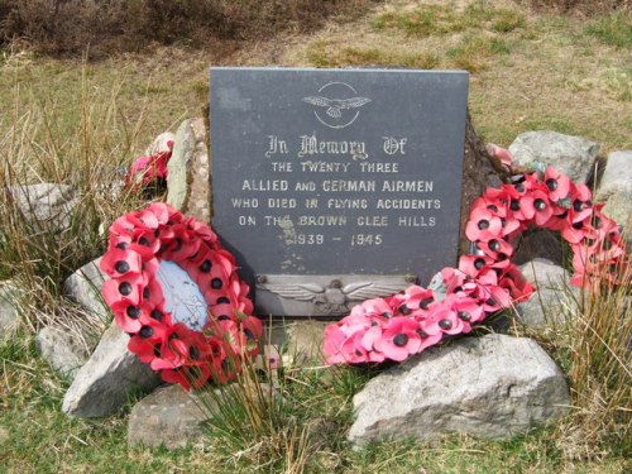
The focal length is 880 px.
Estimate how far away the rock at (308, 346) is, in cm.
414.3
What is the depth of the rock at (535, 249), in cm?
462.3
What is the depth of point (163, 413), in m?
3.559
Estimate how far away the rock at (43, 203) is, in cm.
453.9
